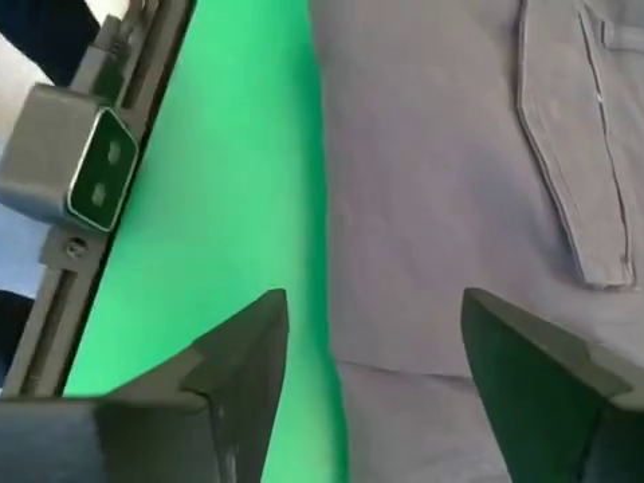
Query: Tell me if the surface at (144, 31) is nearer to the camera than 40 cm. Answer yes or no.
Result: yes
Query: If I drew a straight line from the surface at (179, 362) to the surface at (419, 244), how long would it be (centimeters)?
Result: 13.2 cm
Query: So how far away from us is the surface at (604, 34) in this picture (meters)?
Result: 0.211 m
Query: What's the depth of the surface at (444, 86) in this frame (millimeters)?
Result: 191 mm
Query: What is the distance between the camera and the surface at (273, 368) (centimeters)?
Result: 8.7 cm
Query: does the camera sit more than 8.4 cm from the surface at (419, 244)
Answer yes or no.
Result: yes
